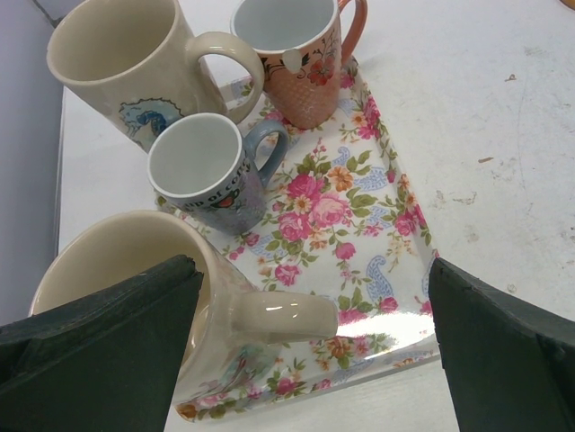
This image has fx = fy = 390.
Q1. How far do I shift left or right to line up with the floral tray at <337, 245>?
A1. 1.5 centimeters right

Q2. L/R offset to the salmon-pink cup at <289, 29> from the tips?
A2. 2.5 centimeters left

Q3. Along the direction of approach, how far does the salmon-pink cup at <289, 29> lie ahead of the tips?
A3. 24.2 centimeters

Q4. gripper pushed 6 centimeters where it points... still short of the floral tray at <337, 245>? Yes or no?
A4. yes

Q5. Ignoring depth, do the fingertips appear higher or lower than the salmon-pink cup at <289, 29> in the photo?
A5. lower

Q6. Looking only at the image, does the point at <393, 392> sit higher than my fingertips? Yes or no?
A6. no

